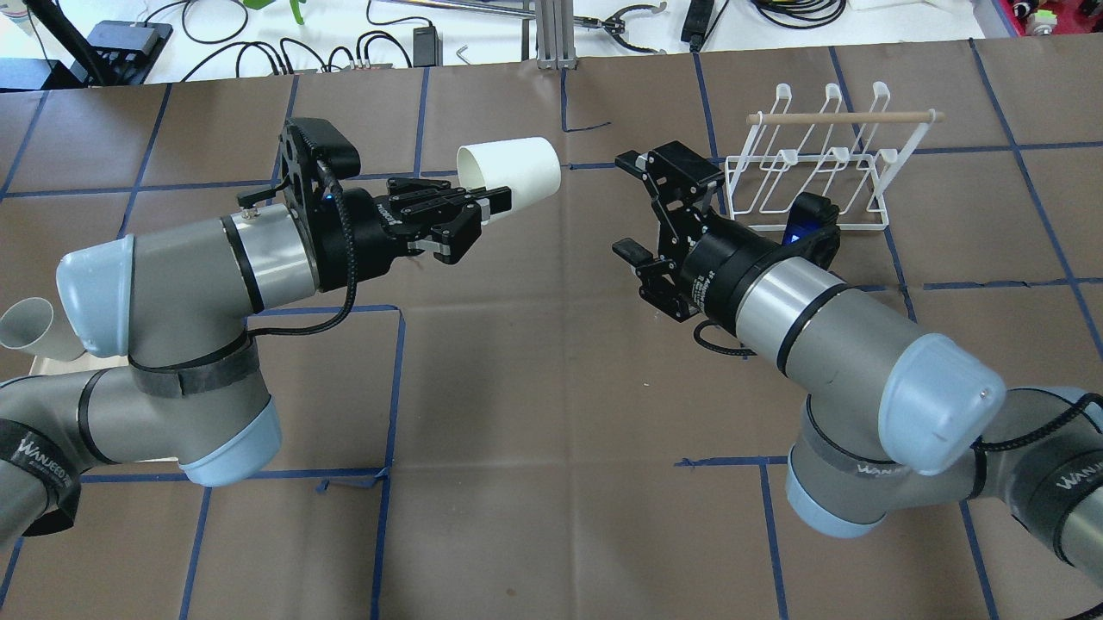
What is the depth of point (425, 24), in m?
1.23
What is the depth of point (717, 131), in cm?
99.5
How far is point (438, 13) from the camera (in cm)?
125.2
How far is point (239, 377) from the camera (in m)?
0.45
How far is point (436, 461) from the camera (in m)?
0.80
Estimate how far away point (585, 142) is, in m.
1.00
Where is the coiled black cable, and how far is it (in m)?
(793, 14), 1.208 m
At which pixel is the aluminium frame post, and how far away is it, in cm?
(555, 46), 102.6 cm
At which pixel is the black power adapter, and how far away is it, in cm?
(426, 42), 121.4 cm
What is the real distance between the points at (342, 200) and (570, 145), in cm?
60.0
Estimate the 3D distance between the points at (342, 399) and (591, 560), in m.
0.40
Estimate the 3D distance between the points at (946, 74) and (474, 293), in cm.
88.0
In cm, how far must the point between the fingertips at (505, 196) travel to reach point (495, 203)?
2.3
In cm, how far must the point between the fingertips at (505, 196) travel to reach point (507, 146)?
5.8
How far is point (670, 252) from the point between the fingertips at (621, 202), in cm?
8.2
